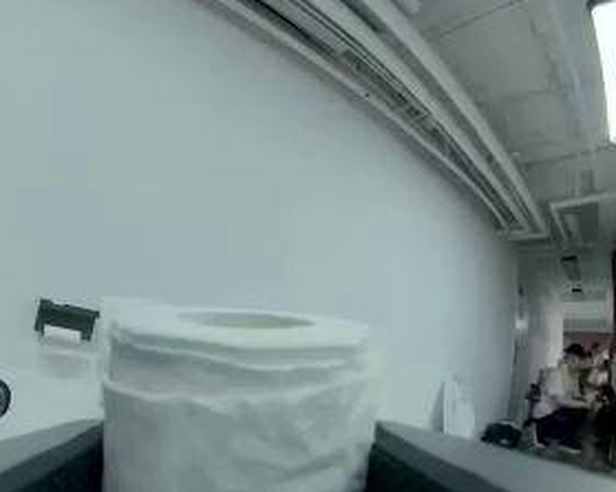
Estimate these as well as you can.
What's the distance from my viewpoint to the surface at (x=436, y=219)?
The depth is 2.57 metres.
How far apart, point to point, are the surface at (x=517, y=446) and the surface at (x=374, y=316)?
I'd say 2.59 metres.
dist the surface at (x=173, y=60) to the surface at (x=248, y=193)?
Around 0.63 metres.
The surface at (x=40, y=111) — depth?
0.81 metres, roughly.
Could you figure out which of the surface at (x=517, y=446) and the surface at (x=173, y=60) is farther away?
The surface at (x=517, y=446), by depth.
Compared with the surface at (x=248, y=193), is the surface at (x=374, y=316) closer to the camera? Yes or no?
No
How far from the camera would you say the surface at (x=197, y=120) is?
That's 1.22 metres.
